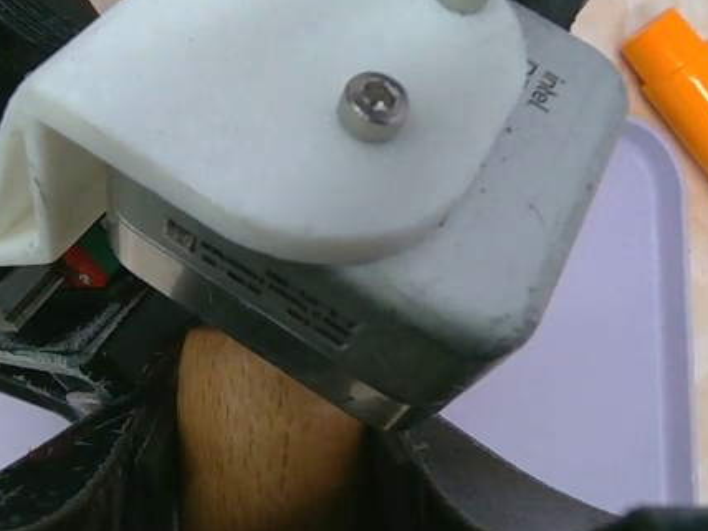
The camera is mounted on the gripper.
| the white mount located at (x=285, y=62) depth from viewpoint | 6 cm |
| pixel of the lavender board | (x=599, y=376) |
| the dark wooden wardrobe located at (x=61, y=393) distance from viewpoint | not in view |
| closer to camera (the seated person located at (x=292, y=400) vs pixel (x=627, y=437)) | no seated person in this image |
